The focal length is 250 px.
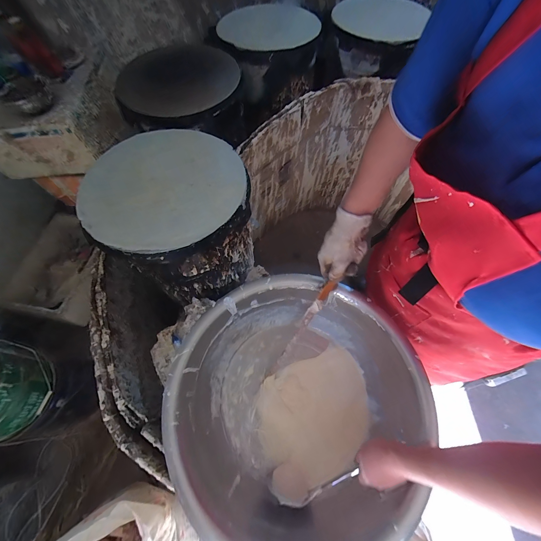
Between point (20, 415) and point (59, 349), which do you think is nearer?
point (20, 415)

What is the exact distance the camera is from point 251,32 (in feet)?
3.113

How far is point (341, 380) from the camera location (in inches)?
24.65

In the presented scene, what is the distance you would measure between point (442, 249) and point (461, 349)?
0.912 feet

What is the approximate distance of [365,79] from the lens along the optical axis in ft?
3.009

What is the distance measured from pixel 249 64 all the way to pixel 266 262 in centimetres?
91.9

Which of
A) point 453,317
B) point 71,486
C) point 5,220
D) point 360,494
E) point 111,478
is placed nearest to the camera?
point 453,317

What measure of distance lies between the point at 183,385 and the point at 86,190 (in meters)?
0.501

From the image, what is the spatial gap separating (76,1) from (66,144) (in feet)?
2.786

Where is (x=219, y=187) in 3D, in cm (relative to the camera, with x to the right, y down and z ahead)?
(-12.2, -19.9, 59.2)

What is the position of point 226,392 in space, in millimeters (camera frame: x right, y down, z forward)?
(-115, 316, 644)

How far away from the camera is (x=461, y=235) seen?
24.3 cm

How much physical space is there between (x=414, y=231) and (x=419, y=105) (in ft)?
0.585

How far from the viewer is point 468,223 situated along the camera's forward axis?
23.4 cm

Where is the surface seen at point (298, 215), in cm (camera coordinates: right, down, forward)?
(18.3, -35.5, 160.7)

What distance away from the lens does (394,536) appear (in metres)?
0.397

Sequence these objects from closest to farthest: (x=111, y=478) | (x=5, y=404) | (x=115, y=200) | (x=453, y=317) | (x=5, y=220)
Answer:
1. (x=453, y=317)
2. (x=115, y=200)
3. (x=5, y=404)
4. (x=111, y=478)
5. (x=5, y=220)

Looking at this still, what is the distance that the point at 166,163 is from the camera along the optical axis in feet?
2.002

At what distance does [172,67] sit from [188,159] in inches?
20.45

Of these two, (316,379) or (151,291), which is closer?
(316,379)

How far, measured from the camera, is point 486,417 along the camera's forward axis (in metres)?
1.190

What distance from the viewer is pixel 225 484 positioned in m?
0.545

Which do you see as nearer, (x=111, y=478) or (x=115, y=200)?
(x=115, y=200)
